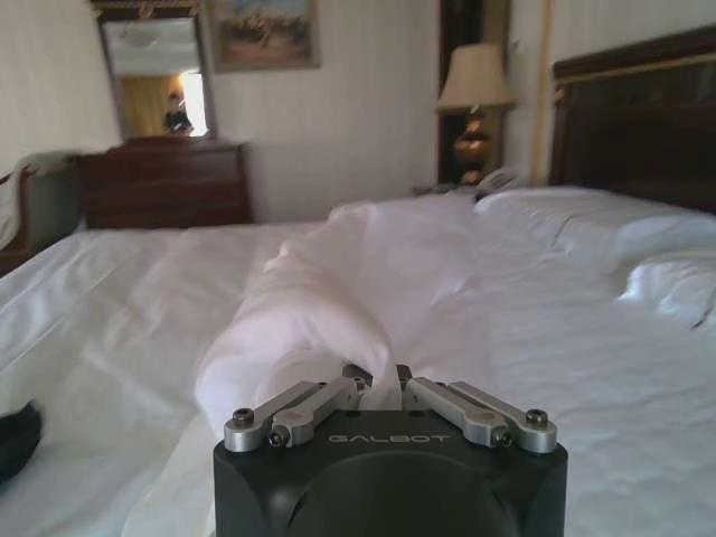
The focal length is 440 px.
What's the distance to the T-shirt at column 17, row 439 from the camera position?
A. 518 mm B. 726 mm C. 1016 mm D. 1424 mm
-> A.
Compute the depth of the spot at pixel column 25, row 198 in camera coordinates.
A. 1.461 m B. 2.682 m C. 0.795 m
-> B.
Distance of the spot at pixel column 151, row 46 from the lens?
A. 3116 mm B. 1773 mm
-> A.
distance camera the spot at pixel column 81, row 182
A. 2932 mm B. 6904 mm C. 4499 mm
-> A.
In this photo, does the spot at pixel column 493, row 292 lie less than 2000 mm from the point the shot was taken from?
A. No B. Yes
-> B.
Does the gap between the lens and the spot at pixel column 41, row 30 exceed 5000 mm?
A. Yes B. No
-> B.
